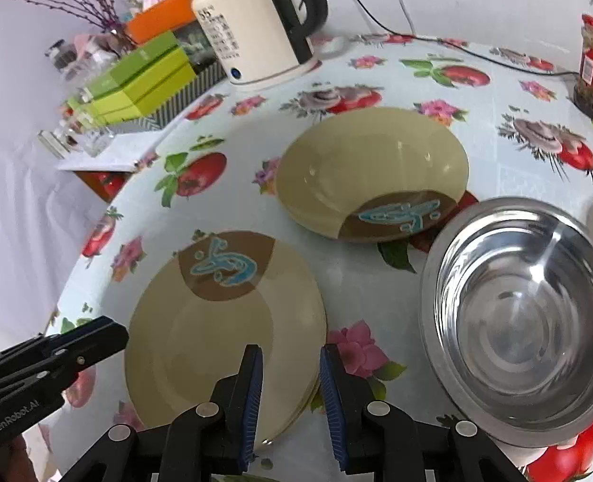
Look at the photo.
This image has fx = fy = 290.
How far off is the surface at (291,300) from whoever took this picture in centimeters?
16.4
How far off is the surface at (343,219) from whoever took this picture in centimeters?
19.0
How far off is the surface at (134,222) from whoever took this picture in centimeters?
30.5
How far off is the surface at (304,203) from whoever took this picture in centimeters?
20.8
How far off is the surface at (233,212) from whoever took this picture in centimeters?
25.1
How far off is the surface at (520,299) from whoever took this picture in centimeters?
13.6
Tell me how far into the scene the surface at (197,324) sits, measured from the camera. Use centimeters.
18.4
